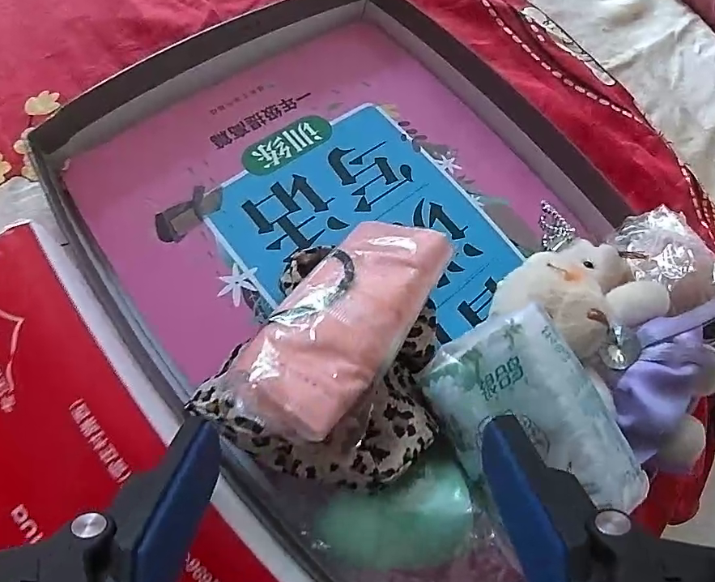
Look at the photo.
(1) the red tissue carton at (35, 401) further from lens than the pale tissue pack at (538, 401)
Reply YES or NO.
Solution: NO
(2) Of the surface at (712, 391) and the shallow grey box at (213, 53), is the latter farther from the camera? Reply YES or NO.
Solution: YES
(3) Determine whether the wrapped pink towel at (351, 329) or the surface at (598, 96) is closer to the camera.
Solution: the wrapped pink towel at (351, 329)
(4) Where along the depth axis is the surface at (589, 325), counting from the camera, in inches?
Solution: It's 6.2 in away.
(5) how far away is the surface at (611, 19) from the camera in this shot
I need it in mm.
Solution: Somewhere near 362 mm.
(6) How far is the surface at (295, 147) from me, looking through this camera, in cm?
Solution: It's 24.3 cm away.
